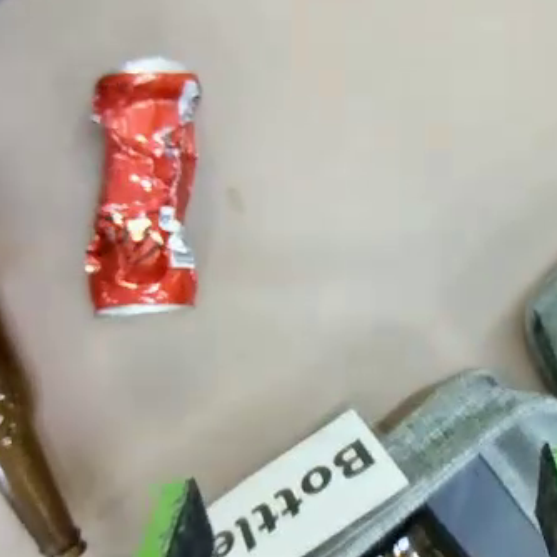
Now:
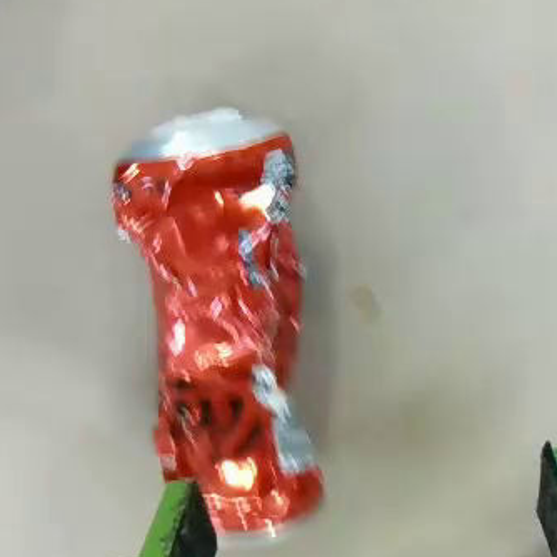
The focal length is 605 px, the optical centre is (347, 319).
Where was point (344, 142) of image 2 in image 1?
[227, 100]
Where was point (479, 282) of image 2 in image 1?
[308, 189]
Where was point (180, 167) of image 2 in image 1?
[136, 82]
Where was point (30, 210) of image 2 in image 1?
[20, 130]
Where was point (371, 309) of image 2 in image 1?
[237, 202]
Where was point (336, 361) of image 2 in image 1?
[212, 236]
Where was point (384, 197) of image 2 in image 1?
[250, 133]
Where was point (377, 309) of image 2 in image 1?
[241, 202]
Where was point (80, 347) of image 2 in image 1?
[39, 222]
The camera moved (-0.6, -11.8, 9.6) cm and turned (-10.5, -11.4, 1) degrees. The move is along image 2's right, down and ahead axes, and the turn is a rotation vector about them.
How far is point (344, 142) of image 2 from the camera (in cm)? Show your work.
Same point in image 1: (227, 100)
Lens distortion: too large to triangulate
Depth by eye: about 20.2 cm
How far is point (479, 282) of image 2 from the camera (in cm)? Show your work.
Same point in image 1: (308, 189)
Lens distortion: small
With the camera's turn undone = (308, 189) rotated by (10.5, 11.4, -1) degrees = (427, 65)
Disparity in y = 65 - 282 = -217 px
Pixels from centre = 65 - 319 = -254 px
Depth = (focal length * move down - pixels from centre * move ahead) / disparity = (605 * (-11.8) - (-254) * 9.6) / (-217) = (-7139 - (-2438.4)) / (-217) = -4700.6 / (-217) = 21.7 cm
